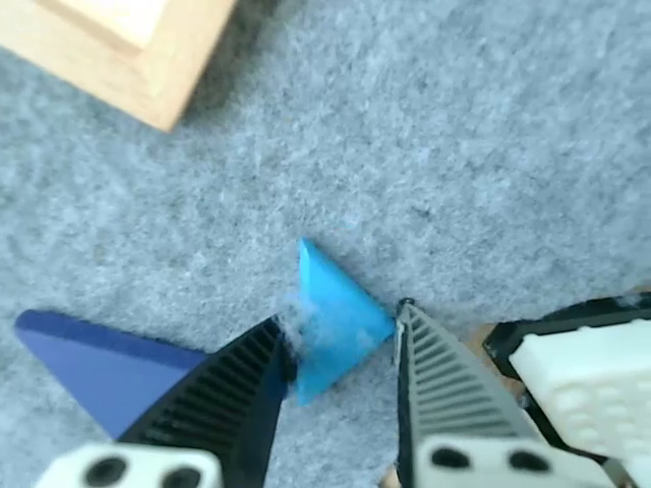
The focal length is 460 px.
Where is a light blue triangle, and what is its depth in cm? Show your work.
Position in the image: (329, 305)
Endpoints: (303, 320), (394, 322)
Span in pixels = √((394 - 303)² + (322 - 320)²) = 91 px
Real span ≈ 2.3 cm
Distance from the camera = focal length × real span / span in pixels = 460 × 2.3 / 91 = 11.6 cm
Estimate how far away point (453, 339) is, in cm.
10.4
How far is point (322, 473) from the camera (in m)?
0.15
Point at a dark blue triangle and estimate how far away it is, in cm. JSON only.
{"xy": [102, 361], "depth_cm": 10.9}
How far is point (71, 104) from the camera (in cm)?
9.0
